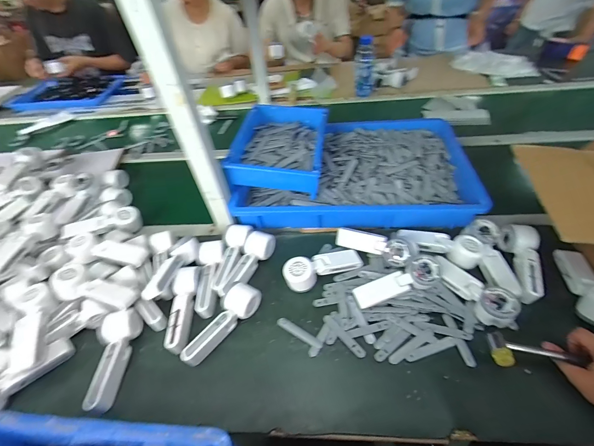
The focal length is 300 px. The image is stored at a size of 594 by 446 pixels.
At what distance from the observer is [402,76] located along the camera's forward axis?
1.25 m

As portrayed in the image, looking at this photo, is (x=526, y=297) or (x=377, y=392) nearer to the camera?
(x=377, y=392)

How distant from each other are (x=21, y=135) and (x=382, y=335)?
1532mm

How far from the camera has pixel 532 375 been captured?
1.593 ft

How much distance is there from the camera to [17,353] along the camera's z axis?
53.2 centimetres

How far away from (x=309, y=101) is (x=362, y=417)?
3.670ft

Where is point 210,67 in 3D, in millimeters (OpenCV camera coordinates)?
(-459, -822, 1578)

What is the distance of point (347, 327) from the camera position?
0.56 m

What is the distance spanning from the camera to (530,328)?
0.54 m

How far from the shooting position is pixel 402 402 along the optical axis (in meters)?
0.48

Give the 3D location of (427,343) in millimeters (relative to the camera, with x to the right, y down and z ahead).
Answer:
(235, 217, 535)

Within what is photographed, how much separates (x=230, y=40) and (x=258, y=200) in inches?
48.08

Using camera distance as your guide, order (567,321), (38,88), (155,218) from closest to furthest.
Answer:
1. (567,321)
2. (155,218)
3. (38,88)

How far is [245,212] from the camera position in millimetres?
692

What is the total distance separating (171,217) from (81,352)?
69.8 cm

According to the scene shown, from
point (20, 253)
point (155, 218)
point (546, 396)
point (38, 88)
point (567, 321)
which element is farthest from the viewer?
point (38, 88)

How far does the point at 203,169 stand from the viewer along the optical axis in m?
0.61

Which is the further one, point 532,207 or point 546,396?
point 532,207

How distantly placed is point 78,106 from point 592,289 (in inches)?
74.69

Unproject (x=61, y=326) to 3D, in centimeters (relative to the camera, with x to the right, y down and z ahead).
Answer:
(-45.4, 19.9, 57.4)

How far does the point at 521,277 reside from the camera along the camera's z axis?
58.9cm

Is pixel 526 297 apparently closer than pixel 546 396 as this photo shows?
No

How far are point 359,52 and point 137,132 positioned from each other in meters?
0.92
